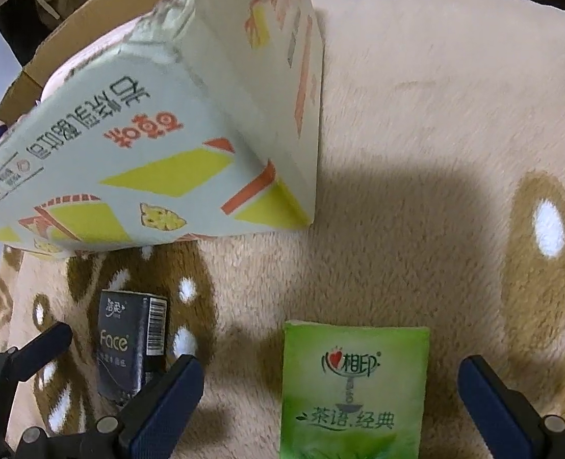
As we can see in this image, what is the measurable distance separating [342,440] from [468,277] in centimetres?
8.5

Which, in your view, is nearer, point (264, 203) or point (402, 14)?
point (264, 203)

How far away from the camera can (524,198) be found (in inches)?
4.58

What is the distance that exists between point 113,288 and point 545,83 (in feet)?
1.01

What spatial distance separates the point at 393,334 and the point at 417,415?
31 mm

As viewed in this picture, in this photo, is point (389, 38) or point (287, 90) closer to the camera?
point (287, 90)

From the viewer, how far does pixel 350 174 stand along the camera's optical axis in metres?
0.15

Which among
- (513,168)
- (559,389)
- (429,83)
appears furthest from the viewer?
(429,83)

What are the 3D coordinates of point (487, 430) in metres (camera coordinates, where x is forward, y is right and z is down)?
(0.065, 0.060, 0.060)

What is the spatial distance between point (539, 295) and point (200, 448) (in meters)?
0.18

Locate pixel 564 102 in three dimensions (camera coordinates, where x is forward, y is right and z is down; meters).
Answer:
(0.121, 0.162, -0.086)

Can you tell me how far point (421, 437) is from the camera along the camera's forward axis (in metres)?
0.10

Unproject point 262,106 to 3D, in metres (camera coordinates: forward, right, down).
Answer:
(0.090, -0.007, -0.037)

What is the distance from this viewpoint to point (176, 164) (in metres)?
0.09

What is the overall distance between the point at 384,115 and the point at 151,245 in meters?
0.15

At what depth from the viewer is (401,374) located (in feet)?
0.30

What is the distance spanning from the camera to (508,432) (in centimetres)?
5.4

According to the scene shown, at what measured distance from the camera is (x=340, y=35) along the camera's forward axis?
19.4cm

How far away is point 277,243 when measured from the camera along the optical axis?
0.493 feet

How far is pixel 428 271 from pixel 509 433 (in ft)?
0.26

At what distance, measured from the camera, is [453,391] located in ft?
0.34

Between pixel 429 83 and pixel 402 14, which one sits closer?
pixel 429 83

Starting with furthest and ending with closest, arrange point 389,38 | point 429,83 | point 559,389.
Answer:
1. point 389,38
2. point 429,83
3. point 559,389
